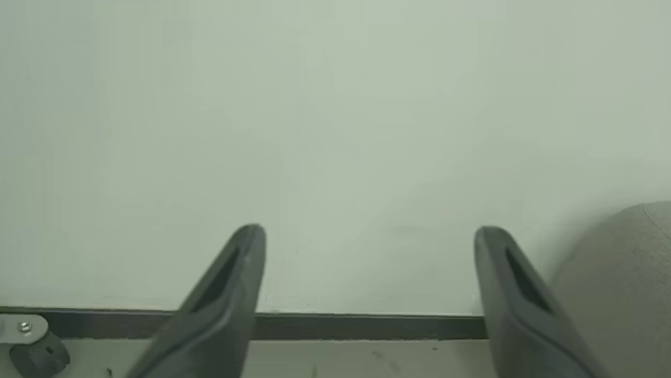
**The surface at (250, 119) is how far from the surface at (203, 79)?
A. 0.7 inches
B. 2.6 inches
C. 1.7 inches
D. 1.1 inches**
B

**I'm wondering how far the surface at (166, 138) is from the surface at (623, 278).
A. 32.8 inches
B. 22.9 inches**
B

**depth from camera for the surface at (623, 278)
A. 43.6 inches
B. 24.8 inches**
B

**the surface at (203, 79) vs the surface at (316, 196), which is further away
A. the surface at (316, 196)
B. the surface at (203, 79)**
A

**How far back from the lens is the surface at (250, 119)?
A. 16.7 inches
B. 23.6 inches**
B

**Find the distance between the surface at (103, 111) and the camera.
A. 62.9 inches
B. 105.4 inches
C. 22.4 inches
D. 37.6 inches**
C

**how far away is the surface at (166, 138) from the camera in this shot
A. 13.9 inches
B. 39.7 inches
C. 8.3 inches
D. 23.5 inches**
D

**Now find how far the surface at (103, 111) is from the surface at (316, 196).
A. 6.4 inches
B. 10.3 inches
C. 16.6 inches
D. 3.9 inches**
B

